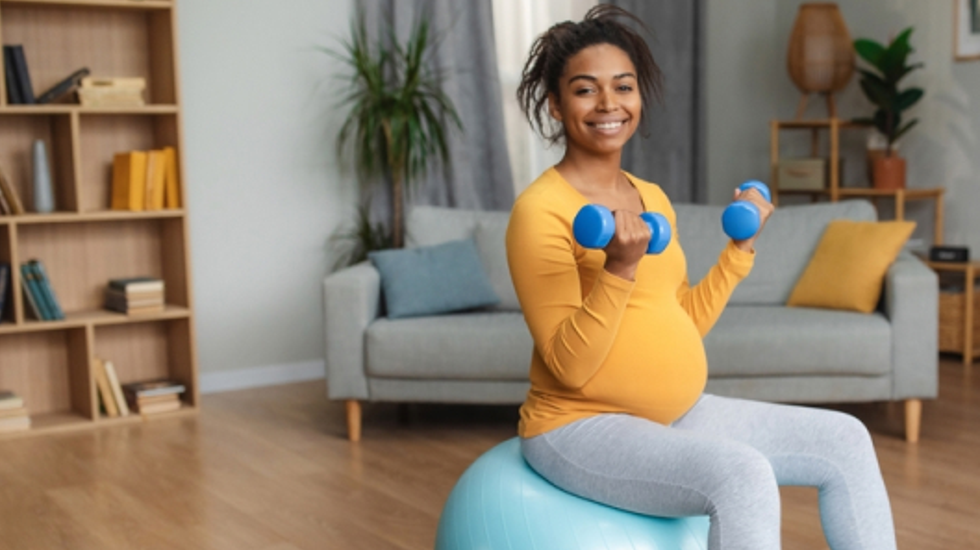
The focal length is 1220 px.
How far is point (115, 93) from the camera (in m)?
4.293
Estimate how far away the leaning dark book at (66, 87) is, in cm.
426.2
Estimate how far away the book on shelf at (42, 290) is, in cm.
430.5
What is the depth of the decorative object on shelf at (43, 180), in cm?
426.2
